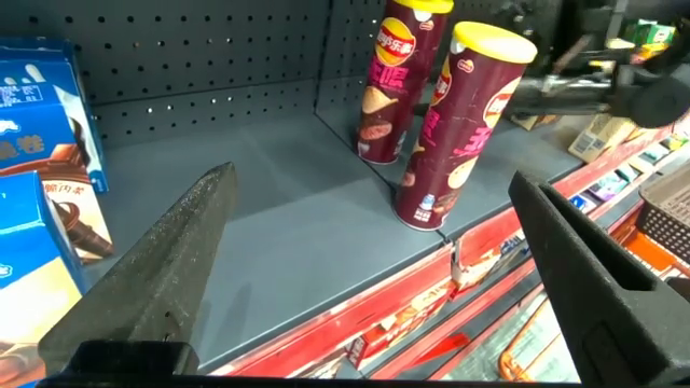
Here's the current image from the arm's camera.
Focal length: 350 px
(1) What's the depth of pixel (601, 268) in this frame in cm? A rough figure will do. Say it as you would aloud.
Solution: eight centimetres
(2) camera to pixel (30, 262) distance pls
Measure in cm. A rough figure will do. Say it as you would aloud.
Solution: fifteen centimetres
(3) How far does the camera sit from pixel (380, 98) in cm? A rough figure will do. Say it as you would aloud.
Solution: forty-three centimetres
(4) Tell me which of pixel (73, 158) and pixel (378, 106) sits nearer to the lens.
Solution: pixel (73, 158)
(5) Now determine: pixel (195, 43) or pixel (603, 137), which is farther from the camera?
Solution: pixel (603, 137)
